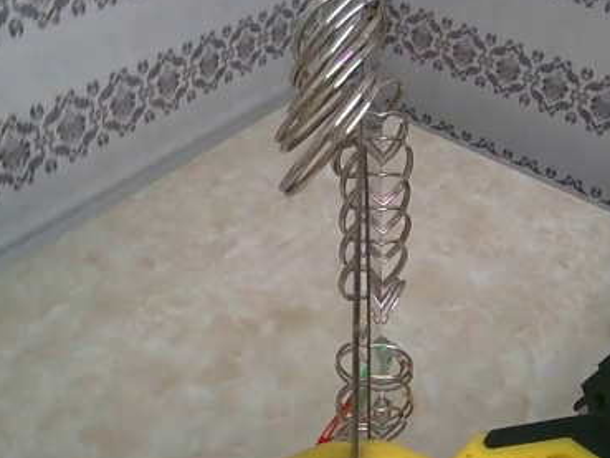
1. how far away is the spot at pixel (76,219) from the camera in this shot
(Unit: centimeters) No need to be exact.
It's about 65 centimeters away.
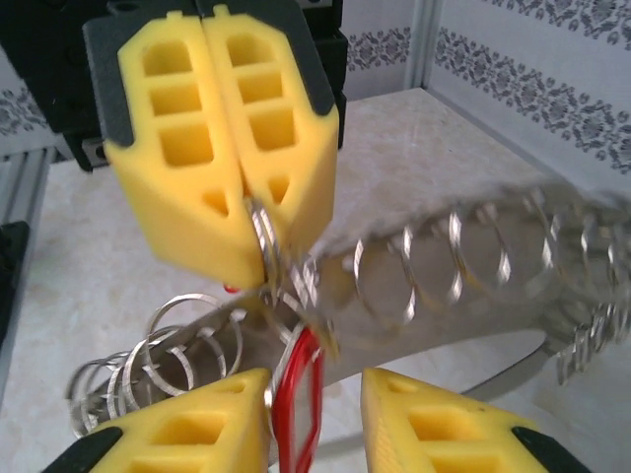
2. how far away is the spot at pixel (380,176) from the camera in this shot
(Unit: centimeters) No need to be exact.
It's about 58 centimeters away.
